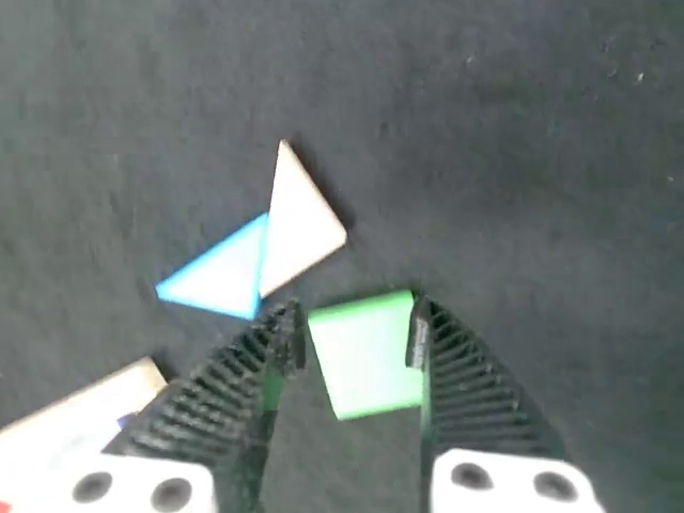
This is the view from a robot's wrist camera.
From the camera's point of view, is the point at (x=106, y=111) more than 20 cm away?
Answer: no
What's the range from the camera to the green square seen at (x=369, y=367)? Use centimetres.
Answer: 15.9
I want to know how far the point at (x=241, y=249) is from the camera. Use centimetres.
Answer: 15.6
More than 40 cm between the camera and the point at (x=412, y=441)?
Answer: no
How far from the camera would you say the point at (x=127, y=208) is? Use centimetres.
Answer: 16.6
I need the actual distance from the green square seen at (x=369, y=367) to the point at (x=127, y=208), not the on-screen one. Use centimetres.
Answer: 9.7
